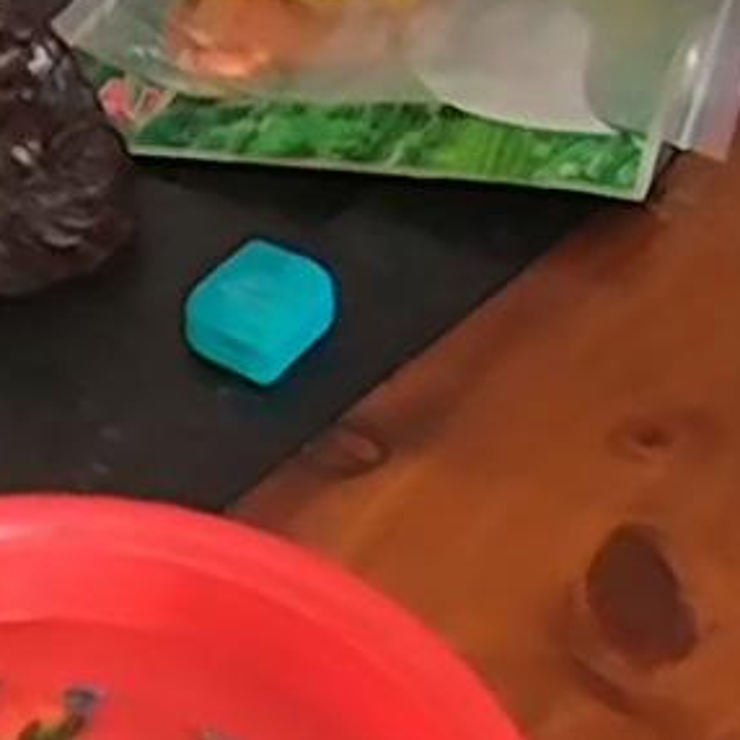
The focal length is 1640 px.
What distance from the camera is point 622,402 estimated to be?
515 mm

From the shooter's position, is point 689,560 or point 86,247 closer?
point 689,560

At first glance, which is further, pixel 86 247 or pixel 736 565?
pixel 86 247

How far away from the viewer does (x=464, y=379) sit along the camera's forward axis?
0.515m

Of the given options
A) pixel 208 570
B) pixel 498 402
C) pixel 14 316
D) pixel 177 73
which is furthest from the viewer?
pixel 177 73

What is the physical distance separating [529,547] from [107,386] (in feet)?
0.491

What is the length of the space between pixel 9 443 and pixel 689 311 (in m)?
0.229

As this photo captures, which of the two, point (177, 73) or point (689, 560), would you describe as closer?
point (689, 560)

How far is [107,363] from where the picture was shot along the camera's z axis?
0.542m

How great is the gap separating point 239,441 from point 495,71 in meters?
0.190

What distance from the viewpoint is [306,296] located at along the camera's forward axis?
53.5 centimetres

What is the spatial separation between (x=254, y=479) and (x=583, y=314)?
0.126 metres

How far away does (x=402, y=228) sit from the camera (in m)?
0.588

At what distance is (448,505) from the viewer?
18.89 inches

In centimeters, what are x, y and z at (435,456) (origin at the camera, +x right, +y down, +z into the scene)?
(2.0, 2.6, 49.4)

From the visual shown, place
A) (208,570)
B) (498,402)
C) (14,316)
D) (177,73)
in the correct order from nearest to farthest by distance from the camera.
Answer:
(208,570) → (498,402) → (14,316) → (177,73)

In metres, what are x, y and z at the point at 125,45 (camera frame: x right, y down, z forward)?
(-0.097, -0.128, 0.636)

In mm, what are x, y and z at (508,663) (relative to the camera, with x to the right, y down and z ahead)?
(36, 77, 438)

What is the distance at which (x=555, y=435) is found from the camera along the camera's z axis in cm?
50.4

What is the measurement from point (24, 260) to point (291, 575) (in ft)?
0.635

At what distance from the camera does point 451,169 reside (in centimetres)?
58.8

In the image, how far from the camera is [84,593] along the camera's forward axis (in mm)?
439

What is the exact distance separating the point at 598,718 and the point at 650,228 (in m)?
0.203
